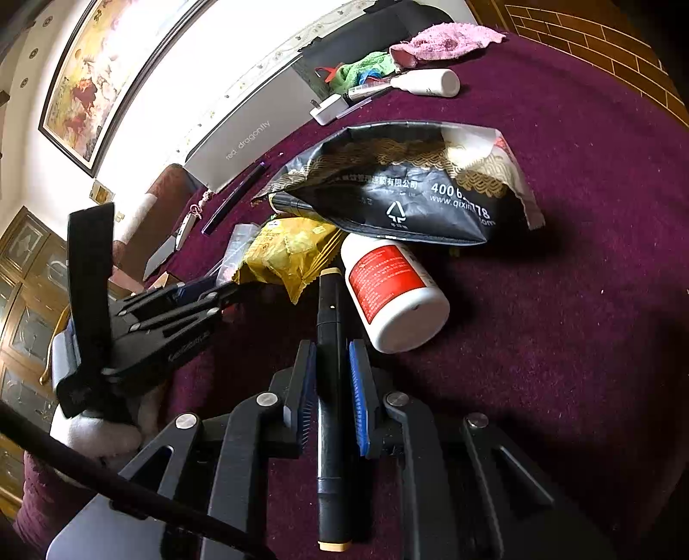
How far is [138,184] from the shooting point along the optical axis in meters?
1.697

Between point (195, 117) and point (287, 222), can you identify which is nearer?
point (287, 222)

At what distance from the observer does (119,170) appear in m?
1.546

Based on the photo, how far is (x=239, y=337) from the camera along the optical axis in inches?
7.62

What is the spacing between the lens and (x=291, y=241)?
0.551 feet

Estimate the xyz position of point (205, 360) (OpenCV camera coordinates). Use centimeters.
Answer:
(-11.1, 6.8, 20.9)

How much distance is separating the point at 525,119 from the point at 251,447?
0.768 ft

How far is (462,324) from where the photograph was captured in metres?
0.101

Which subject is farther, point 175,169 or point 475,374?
point 175,169

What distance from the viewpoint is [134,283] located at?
3.868ft

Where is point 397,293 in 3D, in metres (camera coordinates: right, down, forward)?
(0.023, 0.003, 0.091)

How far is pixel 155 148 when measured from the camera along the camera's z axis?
1472 millimetres

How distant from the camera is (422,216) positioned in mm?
94

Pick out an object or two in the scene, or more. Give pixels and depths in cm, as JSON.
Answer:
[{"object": "black foil bag", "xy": [401, 190], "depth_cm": 9.7}, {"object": "red label", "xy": [394, 293], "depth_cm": 9.2}]

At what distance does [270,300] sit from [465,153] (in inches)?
6.28

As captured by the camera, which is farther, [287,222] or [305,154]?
[287,222]

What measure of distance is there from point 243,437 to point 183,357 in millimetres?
92

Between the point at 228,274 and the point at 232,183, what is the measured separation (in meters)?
0.320
